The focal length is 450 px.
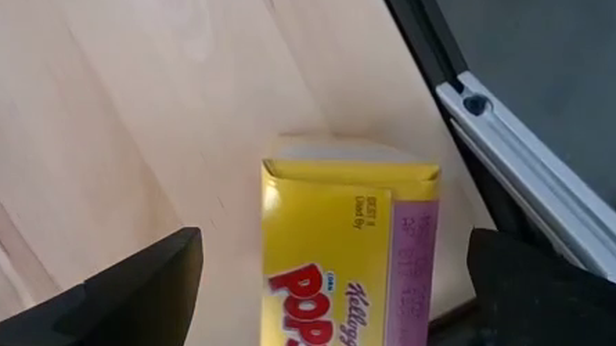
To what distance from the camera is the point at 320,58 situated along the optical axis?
8.93 inches

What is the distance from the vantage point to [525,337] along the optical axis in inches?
3.37

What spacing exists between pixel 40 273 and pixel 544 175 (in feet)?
0.812

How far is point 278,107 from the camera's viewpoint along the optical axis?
0.228m

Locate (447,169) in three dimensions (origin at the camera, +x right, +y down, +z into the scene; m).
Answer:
(0.073, -0.002, 0.238)

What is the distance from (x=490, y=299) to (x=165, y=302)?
0.068 meters

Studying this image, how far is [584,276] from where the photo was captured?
0.263 feet

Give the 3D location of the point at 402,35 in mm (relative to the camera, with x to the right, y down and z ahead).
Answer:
(48, -71, 230)

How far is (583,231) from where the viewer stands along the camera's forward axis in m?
0.173

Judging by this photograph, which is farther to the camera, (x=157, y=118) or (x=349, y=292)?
(x=157, y=118)

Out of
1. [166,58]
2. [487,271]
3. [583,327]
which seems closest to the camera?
[583,327]

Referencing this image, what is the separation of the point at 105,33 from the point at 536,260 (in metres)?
0.213

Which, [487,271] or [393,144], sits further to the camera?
[393,144]

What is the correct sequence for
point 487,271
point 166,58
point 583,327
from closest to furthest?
point 583,327 < point 487,271 < point 166,58

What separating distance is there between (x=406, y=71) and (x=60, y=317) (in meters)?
0.202

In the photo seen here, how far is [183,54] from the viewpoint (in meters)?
0.222

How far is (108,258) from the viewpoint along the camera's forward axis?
0.761 ft

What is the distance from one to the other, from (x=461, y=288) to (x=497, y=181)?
0.200 ft

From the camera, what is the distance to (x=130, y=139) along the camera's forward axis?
0.226 m

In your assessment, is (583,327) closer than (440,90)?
Yes

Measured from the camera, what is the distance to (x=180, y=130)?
0.227 m

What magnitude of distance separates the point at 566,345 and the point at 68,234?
0.228 meters

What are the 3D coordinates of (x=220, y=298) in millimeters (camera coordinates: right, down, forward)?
(-47, 67, 238)
